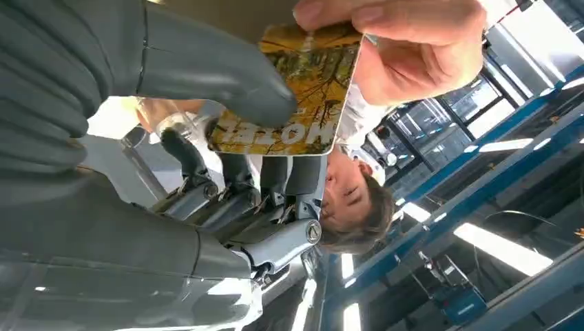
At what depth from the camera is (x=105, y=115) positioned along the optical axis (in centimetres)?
54.7

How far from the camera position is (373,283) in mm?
3753

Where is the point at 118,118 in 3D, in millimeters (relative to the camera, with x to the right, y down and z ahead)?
(-341, -96, 582)

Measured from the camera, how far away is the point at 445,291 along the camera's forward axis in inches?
79.87

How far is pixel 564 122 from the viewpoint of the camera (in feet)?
11.108

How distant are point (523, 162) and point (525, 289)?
6.963ft

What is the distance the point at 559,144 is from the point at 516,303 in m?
2.475

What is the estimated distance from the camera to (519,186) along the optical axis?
351.2 centimetres

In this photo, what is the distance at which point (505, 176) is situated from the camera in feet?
11.645

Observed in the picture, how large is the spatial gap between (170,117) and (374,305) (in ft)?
12.359

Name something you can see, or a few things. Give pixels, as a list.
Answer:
- card (303,89)

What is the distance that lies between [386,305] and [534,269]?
6.052ft

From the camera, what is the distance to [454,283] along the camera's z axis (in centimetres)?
199.9

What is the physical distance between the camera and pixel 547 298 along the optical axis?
6.401 feet

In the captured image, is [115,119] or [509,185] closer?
[115,119]

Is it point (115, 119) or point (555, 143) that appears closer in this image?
point (115, 119)

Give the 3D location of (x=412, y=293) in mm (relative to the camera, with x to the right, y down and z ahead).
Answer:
(1434, 1502, 3545)
